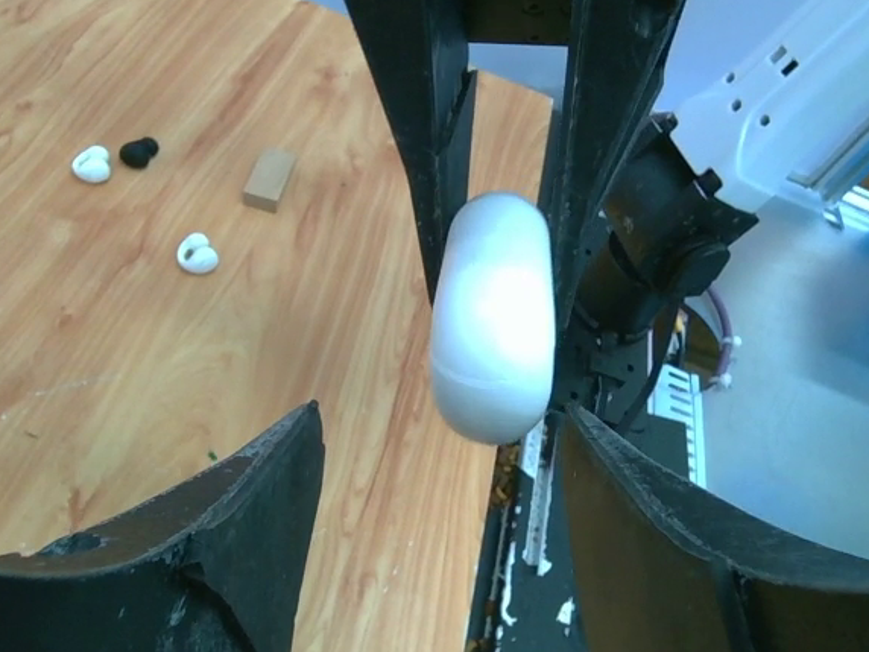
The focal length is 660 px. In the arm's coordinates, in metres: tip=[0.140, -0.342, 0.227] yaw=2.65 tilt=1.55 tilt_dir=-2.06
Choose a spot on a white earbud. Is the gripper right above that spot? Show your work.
White earbud: at (91, 163)
Spot straight below the gripper: (441, 418)
Gap right in the image ≈ -0.183 m
Gap up in the image ≈ 0.267 m
Image right, in the arm's axes = (cos(yaw), sin(yaw)) = (cos(2.65), sin(2.65)) = (-0.882, 0.472)
Image up, in the arm's axes = (-sin(yaw), cos(yaw)) = (-0.472, -0.882)
Move = gap right × image right + gap up × image up = -0.183 × (-0.882, 0.472) + 0.267 × (-0.472, -0.882) = (0.035, -0.322) m
Goal = tip + move = (0.140, -0.342) + (0.035, -0.322) = (0.175, -0.664) m
Length of the move = √(0.035² + (-0.322)²) = 0.324 m
Lined up (within 0.02 m)? 0.324 ≥ 0.02, so no
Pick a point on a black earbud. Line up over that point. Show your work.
Black earbud: at (137, 151)
Spot straight below the gripper: (441, 418)
Gap right in the image ≈ -0.162 m
Gap up in the image ≈ 0.289 m
Image right, in the arm's axes = (cos(yaw), sin(yaw)) = (cos(2.65), sin(2.65)) = (-0.882, 0.472)
Image up, in the arm's axes = (-sin(yaw), cos(yaw)) = (-0.472, -0.882)
Move = gap right × image right + gap up × image up = -0.162 × (-0.882, 0.472) + 0.289 × (-0.472, -0.882) = (0.006, -0.331) m
Goal = tip + move = (0.140, -0.342) + (0.006, -0.331) = (0.146, -0.673) m
Length of the move = √(0.006² + (-0.331)²) = 0.331 m
Lined up already (within 0.02 m)? 0.331 ≥ 0.02, so no
